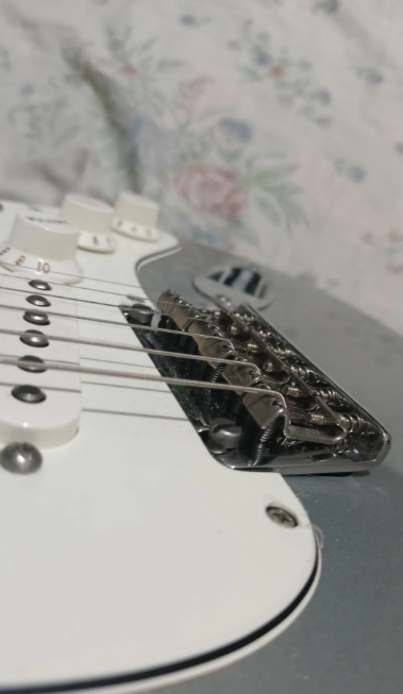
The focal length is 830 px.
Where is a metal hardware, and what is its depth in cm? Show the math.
Location: (261, 394)
Endpoints: (135, 326), (371, 467)
Apparent span = sqrt((371 - 135)**2 + (467 - 326)**2) = 275 px
Actual span ~ 7.1 cm
Distance from the camera = focal length * actual span / apparent span = 830 * 7.1 / 275 = 21.4 cm
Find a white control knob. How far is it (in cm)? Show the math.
Location: (90, 222)
Endpoints: (70, 195), (112, 252)
Apparent span = sqrt((112 - 70)**2 + (252 - 195)**2) = 71 px
Actual span ~ 2.5 cm
Distance from the camera = focal length * actual span / apparent span = 830 * 2.5 / 71 = 29.2 cm
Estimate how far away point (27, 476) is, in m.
0.169
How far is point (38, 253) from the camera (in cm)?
24.7
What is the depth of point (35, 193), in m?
0.380
